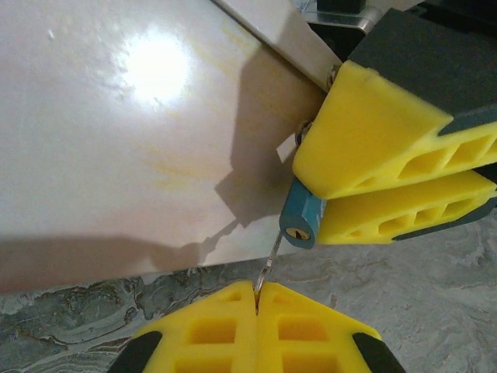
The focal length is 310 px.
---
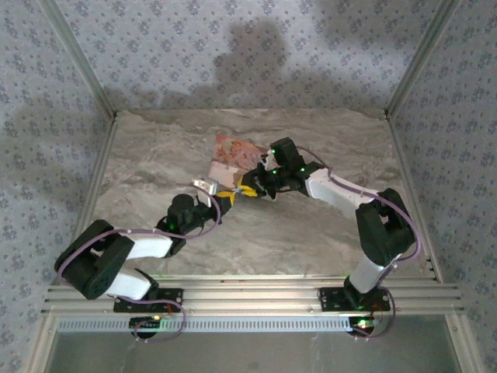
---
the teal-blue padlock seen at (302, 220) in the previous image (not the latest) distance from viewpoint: 9 cm
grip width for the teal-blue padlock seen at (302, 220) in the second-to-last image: 1 cm
